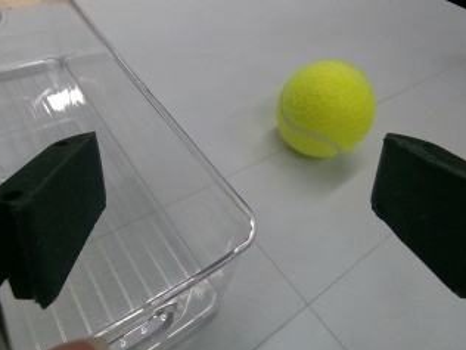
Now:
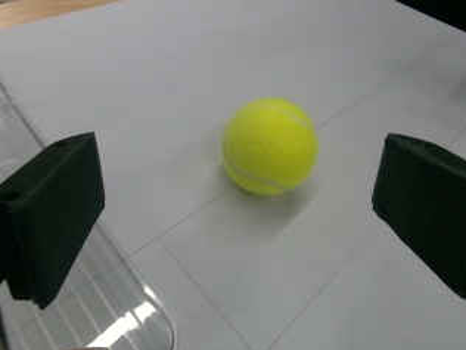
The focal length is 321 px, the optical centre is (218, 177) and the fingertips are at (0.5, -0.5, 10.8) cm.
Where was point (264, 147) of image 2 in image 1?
[324, 102]
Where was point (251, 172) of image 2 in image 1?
[308, 127]
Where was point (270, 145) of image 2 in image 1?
[330, 100]
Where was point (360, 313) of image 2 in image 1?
[412, 276]
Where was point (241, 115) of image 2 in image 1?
[301, 73]
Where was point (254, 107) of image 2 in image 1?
[315, 65]
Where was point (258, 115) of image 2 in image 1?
[320, 72]
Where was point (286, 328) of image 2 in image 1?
[336, 280]
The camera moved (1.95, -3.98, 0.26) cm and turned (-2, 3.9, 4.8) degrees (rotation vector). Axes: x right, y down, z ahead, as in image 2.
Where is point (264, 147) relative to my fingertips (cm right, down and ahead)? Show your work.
Match in image 1: (324, 102)
Lens distortion: small
With the camera's turn undone = (324, 102) rotated by (2, -3.9, -4.8) degrees = (294, 84)
Parallax in y = 84 - 147 = -63 px
Pixels from centre = 84 - 177 = -93 px
Depth = (focal length × move down - pixels from centre × move ahead) / parallax = (321 × (-3.98) - (-93) × 0.26) / (-63) = (-1277.58 - (-24.18)) / (-63) = -1253.4 / (-63) = 19.9 cm
Right of the camera = (x - centre x) × depth / focal length = (264 - 218) × 19.9 / 321 = 2.9 cm
Down from the camera = (y - centre y) × depth / focal length = (147 - 177) × 19.9 / 321 = -1.9 cm
Offset = (right, down, depth) - fingertips = (2.9, -1.9, 19.9) - (0.5, -0.5, 10.8) = (2.4, -1.4, 9.1) cm
Would closing now pinch that exact spot? no
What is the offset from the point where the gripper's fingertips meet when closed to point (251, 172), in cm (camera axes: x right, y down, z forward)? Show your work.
Match in image 1: (308, 127)
Lens distortion: small
With the camera's turn undone = (308, 127) rotated by (2, -3.9, -4.8) degrees = (280, 110)
Parallax in y = 110 - 172 = -62 px
Pixels from centre = 110 - 177 = -67 px
Depth = (focal length × move down - pixels from centre × move ahead) / parallax = (321 × (-3.98) - (-67) × 0.26) / (-62) = (-1277.58 - (-17.42)) / (-62) = -1260.16 / (-62) = 20.3 cm
Right of the camera = (x - centre x) × depth / focal length = (251 - 218) × 20.3 / 321 = 2.1 cm
Down from the camera = (y - centre y) × depth / focal length = (172 - 177) × 20.3 / 321 = -0.3 cm
Offset = (right, down, depth) - fingertips = (2.1, -0.3, 20.3) - (0.5, -0.5, 10.8) = (1.6, 0.2, 9.5) cm
Would closing now pinch that exact spot? no
